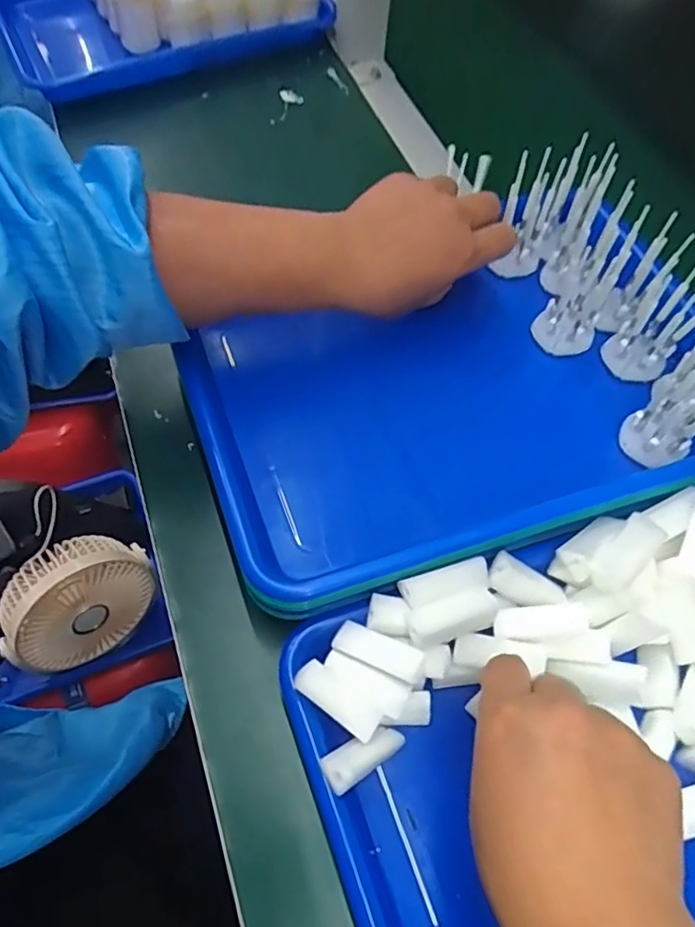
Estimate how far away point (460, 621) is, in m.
0.298
